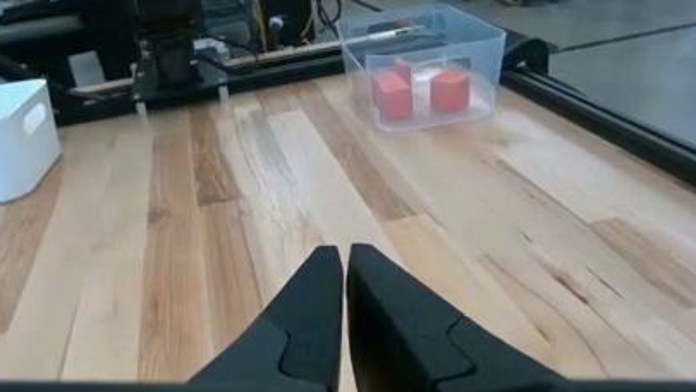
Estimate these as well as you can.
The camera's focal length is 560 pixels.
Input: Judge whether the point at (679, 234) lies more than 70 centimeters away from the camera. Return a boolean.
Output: false
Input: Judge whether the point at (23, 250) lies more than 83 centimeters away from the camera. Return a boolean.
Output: false
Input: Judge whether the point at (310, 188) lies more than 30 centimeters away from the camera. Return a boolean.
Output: true
